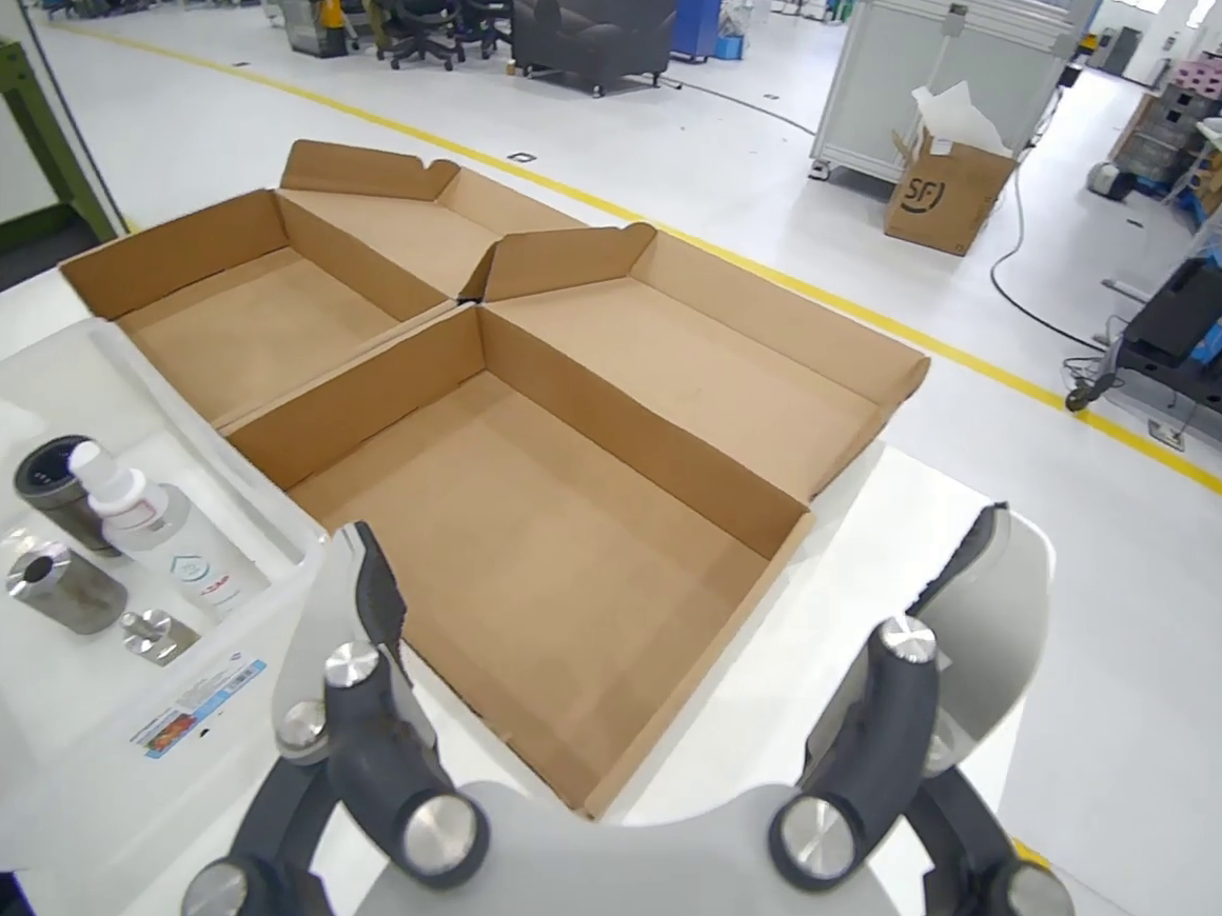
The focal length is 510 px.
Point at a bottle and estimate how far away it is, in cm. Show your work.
Location: (151, 520)
Edges: (139, 562), (185, 495)
Apparent span = √((185 − 139)² + (562 − 495)²) = 81 px
Physical span ≈ 4.0 cm
Distance from the camera = focal length × physical span / apparent span = 510 × 4.0 / 81 = 25.2 cm
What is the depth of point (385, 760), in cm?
6.9
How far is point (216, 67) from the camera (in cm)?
301.2
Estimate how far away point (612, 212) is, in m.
2.106
